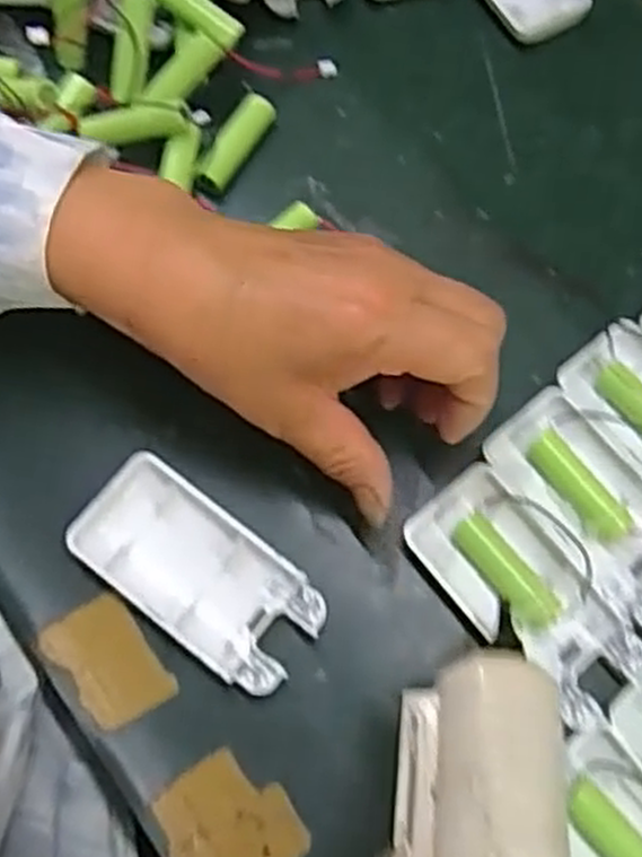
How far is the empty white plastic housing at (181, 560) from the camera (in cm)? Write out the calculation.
Edges: (80, 512), (287, 678)
True size ≈ 10.0 cm
Size in the image = √((287 − 80)² + (678 − 512)²) = 265 px
Focal length ≈ 890 px
Depth = focal length × true size ÷ size in the image = 890 × 10.0 ÷ 265 = 33.6 cm
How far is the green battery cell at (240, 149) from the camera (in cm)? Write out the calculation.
Edges: (266, 98), (199, 190)
True size ≈ 5.3 cm
Size in the image = √((266 − 199)² + (190 − 98)²) = 114 px
Depth = focal length × true size ÷ size in the image = 890 × 5.3 ÷ 114 = 41.4 cm
